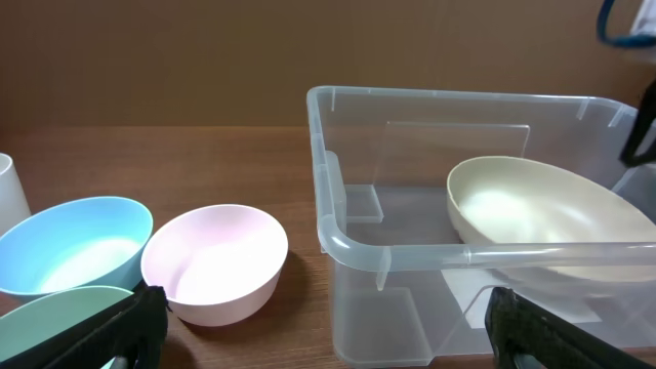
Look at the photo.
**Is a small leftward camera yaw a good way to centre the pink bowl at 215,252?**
Yes.

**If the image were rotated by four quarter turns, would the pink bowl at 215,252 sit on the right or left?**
Left.

